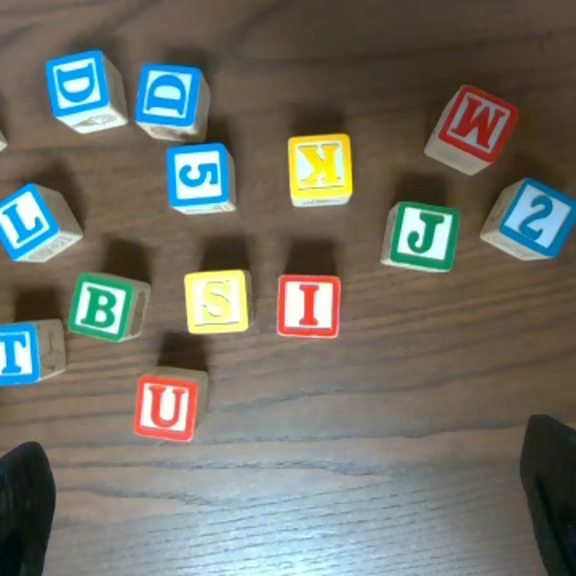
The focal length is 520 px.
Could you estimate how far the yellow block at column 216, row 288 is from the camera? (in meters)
0.257 metres

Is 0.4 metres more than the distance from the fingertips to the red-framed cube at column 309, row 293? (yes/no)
yes

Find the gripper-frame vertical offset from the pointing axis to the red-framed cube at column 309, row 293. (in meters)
down by 0.038 metres

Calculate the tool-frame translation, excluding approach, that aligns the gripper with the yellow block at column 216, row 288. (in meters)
left by 0.027 metres; down by 0.037 metres

